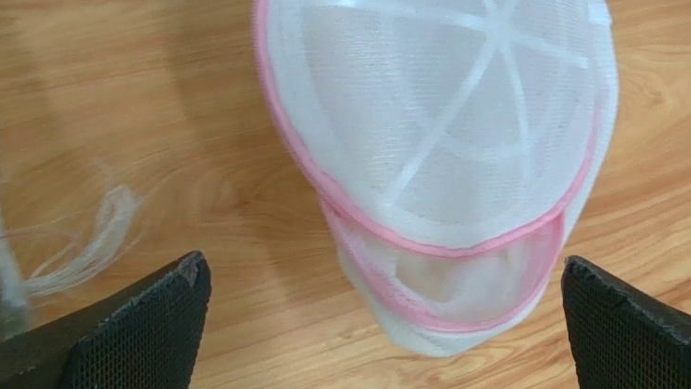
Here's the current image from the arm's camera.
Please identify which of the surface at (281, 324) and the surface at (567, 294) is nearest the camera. surface at (567, 294)
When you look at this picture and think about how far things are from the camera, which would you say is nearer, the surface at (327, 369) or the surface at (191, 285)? surface at (191, 285)
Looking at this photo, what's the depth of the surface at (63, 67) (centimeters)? 22.5
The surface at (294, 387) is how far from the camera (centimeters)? 24.8
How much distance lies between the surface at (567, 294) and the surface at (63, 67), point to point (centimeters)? 18.8
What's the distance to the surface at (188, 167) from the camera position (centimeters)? 23.8
